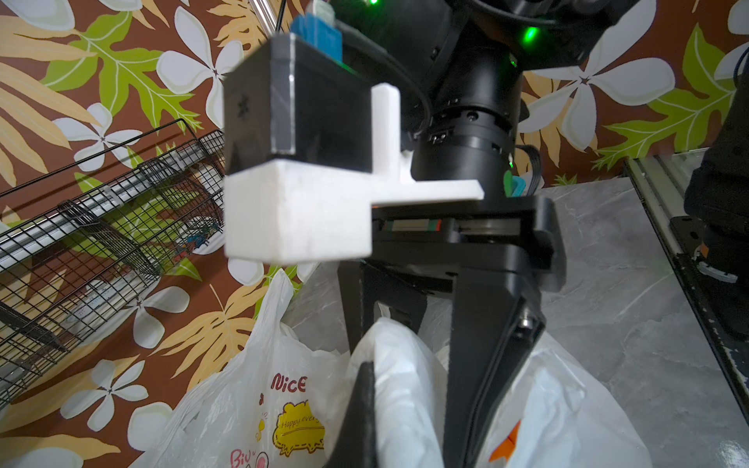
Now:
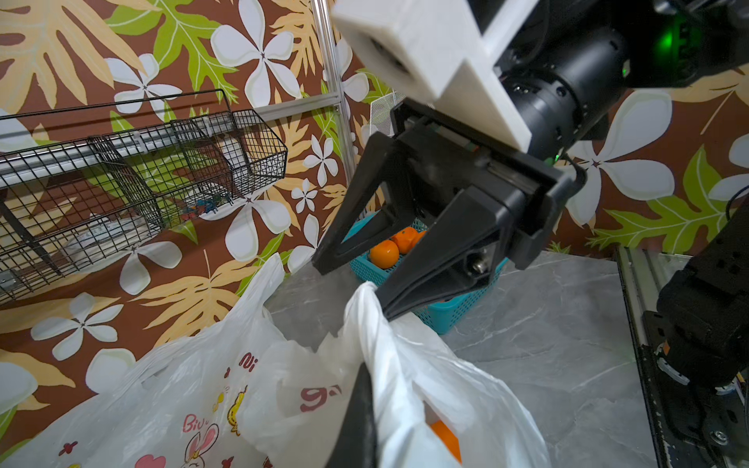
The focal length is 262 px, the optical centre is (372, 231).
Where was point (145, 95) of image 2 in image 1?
[105, 146]
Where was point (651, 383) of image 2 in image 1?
[696, 291]
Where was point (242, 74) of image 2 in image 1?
[199, 97]
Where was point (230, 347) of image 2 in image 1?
[258, 373]
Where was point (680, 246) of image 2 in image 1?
[694, 140]
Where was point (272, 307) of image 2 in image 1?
[292, 322]
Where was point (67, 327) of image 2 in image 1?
[95, 397]
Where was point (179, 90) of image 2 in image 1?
[139, 132]
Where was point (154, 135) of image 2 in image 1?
[125, 184]
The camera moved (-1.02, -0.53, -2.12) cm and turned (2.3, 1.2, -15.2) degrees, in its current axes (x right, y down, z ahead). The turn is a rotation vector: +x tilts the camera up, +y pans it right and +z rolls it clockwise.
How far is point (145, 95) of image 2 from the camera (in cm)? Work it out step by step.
In image 1: (105, 146)
Lens distortion: small, but non-square pixels can throw off triangulation
Estimated depth: about 44.7 cm
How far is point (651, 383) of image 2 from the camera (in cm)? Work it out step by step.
In image 1: (696, 291)
Lens distortion: small, but non-square pixels can throw off triangulation
Estimated depth: about 35.8 cm
